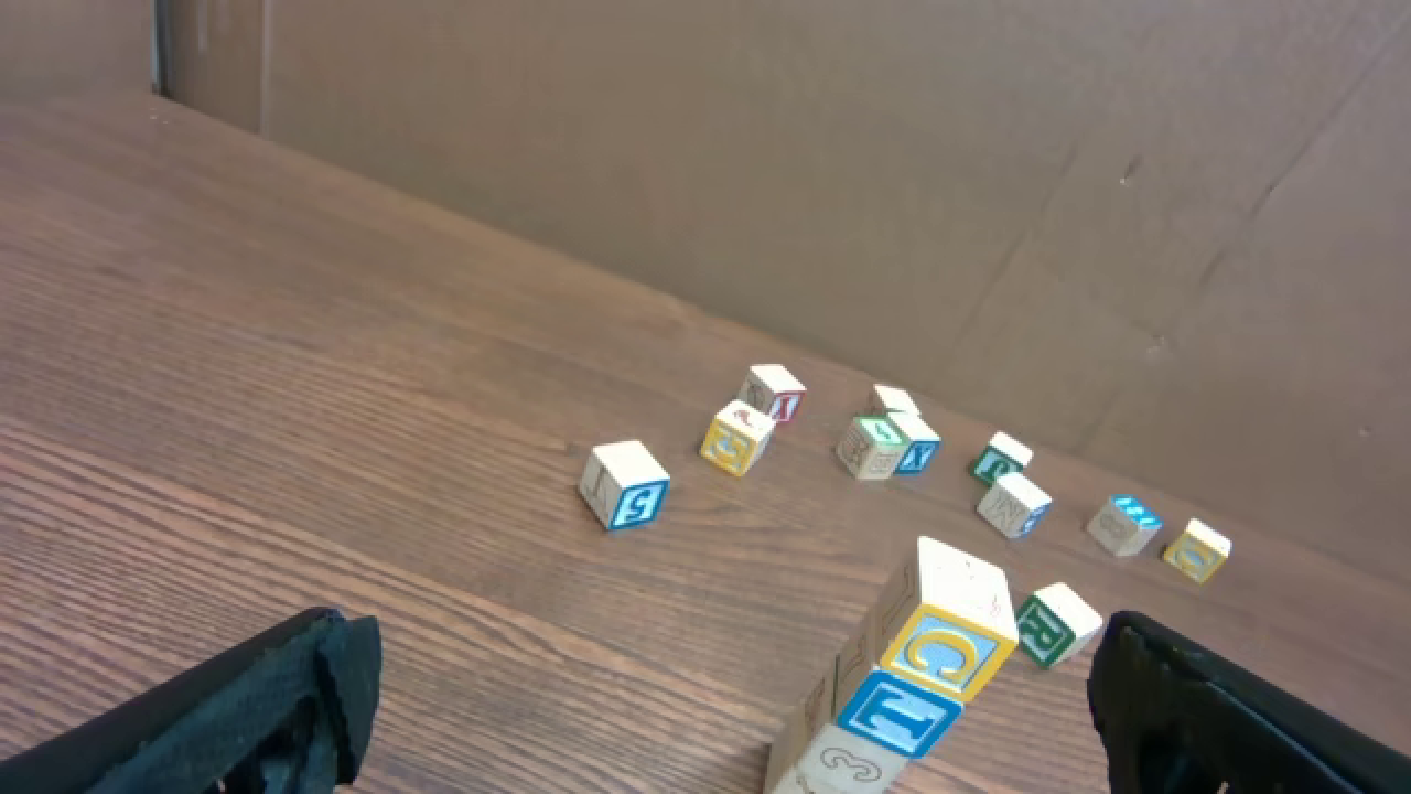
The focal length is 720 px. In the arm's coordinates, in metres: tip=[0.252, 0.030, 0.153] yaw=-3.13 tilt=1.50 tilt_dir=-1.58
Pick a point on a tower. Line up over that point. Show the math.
Tower: at (938, 664)
Going straight down, the gripper lands: below the image
Offset right in the image ≈ 0.096 m
Offset up in the image ≈ 0.074 m
Image right, in the arm's axes = (cos(yaw), sin(yaw)) = (cos(-3.13), sin(-3.13)) = (-1.000, -0.012)
Image up, in the arm's axes = (-sin(yaw), cos(yaw)) = (0.012, -1.000)
Move = offset right × image right + offset up × image up = 0.096 × (-1.000, -0.012) + 0.074 × (0.012, -1.000) = (-0.095, -0.075) m
Goal = tip + move = (0.252, 0.030) + (-0.095, -0.075) = (0.157, -0.045) m
Distance to move = √((-0.095)² + (-0.075)²) = 0.121 m
Lined up to begin with (within 0.02 m)? 0.121 ≥ 0.02, so no
